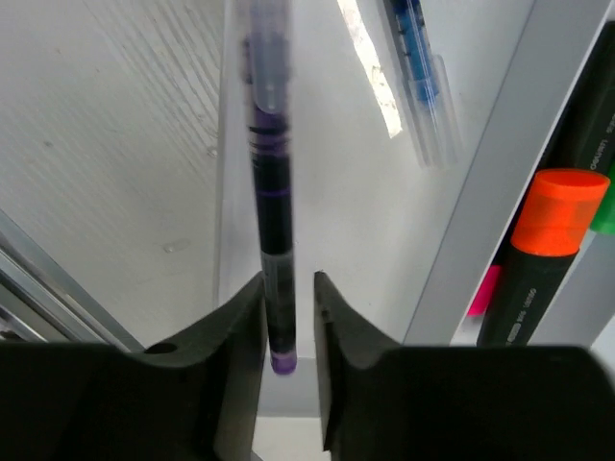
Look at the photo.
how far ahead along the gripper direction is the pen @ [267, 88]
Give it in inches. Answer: 0.2 in
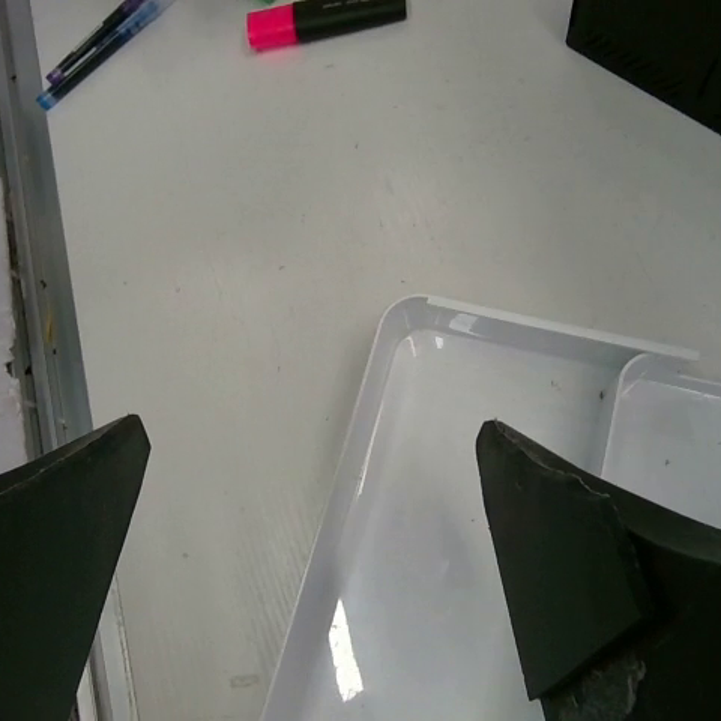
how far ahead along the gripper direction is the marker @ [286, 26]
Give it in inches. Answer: 13.0 in
